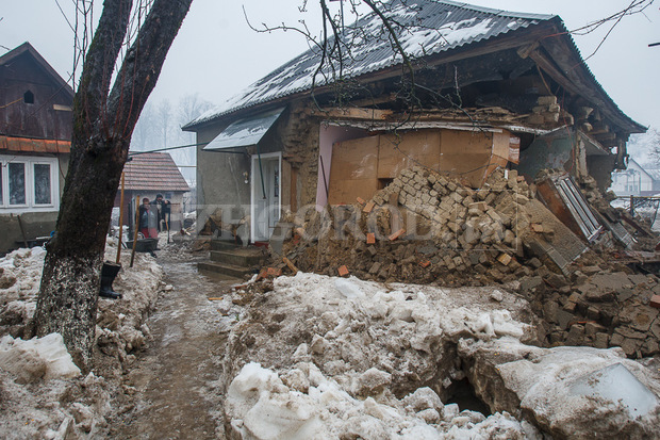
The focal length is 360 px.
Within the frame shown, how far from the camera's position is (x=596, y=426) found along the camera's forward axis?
6.16 feet

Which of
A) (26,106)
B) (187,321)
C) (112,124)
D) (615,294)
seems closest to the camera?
(112,124)

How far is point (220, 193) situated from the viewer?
10.9 metres

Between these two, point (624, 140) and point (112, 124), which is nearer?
point (112, 124)

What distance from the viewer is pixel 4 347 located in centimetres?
267

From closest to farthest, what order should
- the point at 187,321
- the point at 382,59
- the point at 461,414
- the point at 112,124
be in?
1. the point at 461,414
2. the point at 112,124
3. the point at 187,321
4. the point at 382,59

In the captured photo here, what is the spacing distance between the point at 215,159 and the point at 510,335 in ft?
32.3

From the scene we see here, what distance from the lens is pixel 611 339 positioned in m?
3.60

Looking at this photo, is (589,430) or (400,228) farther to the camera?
(400,228)

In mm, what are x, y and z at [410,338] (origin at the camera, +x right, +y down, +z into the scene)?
(700, 1028, 3139)

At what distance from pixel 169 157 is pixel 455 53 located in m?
19.0

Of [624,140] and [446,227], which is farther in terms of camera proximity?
[624,140]

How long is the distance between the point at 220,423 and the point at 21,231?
8674 millimetres

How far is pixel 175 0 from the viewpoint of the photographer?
3184mm

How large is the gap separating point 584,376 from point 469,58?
551 cm

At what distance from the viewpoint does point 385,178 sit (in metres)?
6.90

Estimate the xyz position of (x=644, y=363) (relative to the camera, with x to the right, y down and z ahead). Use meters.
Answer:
(2.73, 1.25, 3.13)

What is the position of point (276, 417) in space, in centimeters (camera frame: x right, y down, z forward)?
(-33, 120, 220)

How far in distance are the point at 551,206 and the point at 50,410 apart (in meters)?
7.18

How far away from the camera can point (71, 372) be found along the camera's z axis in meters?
2.71

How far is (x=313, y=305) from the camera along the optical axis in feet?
12.1

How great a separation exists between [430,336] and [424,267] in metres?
2.04

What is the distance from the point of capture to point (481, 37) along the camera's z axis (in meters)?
5.48
